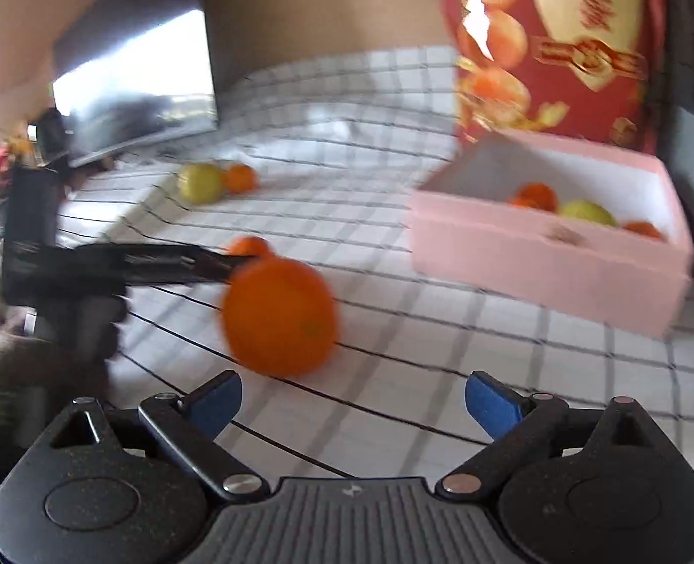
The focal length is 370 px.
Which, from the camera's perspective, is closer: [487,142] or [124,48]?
[487,142]

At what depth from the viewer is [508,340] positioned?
213 millimetres

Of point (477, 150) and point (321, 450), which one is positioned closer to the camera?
point (321, 450)

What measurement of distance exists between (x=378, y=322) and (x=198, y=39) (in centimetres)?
53.9

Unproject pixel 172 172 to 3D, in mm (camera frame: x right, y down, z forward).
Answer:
(-285, -179, 543)

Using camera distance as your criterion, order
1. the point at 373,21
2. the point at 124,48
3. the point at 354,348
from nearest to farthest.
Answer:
the point at 354,348
the point at 373,21
the point at 124,48

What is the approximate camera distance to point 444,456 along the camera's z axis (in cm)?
16.1

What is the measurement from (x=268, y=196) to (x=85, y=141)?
0.77 m

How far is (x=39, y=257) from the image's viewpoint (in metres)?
0.17

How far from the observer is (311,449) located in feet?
0.58

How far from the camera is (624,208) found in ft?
1.00

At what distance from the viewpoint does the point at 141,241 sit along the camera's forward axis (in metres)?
0.46

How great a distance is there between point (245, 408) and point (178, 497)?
16.6 centimetres

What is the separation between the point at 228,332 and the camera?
20.4 cm

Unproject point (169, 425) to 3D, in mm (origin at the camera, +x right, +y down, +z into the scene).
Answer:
(-40, 32, 73)

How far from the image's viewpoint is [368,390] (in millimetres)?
204

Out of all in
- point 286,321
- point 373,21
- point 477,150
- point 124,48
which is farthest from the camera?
point 124,48

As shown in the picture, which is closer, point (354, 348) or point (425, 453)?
point (425, 453)

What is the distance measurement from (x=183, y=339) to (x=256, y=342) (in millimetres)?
99

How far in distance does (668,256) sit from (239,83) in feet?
2.34

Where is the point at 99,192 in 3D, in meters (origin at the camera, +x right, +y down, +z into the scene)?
(-0.521, -0.189, 0.640)

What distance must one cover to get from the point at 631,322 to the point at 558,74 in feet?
0.87

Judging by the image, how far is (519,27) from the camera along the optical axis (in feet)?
0.97
